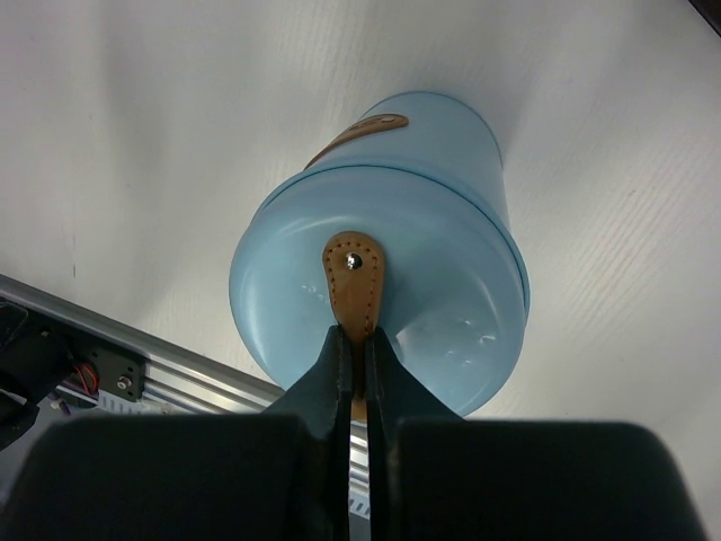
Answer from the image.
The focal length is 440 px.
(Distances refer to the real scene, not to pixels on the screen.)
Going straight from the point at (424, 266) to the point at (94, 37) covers 29.5 centimetres.
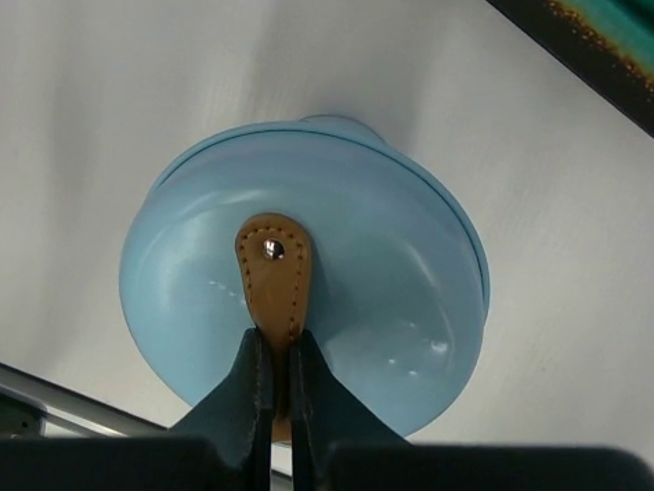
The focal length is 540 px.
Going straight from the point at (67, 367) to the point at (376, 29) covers 37.6 centimetres.
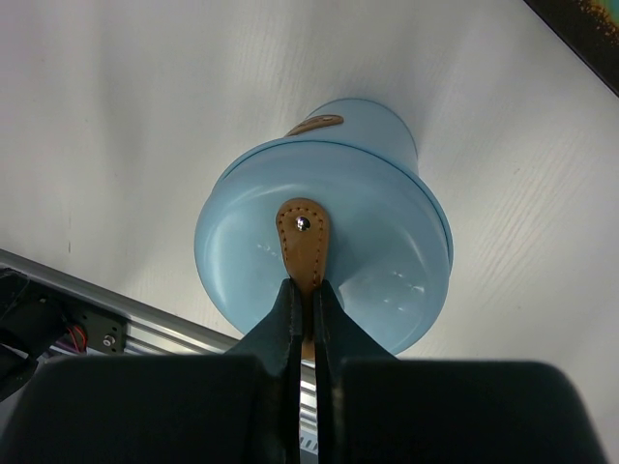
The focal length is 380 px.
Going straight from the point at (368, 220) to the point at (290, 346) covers 6.2 centimetres.
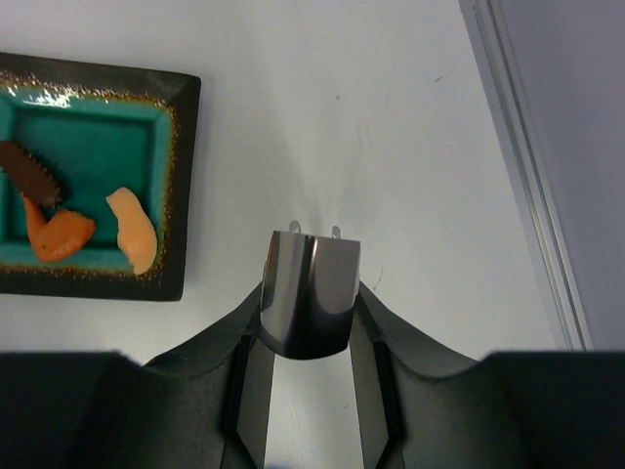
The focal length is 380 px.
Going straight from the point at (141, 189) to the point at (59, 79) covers 11.9 centimetres.
